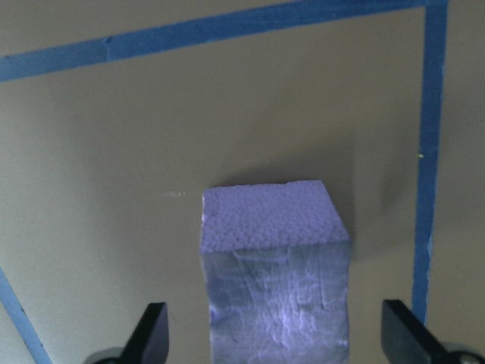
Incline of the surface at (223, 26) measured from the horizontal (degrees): 0
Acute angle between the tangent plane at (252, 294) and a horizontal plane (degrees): 3
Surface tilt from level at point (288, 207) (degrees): 87
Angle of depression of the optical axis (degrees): 66
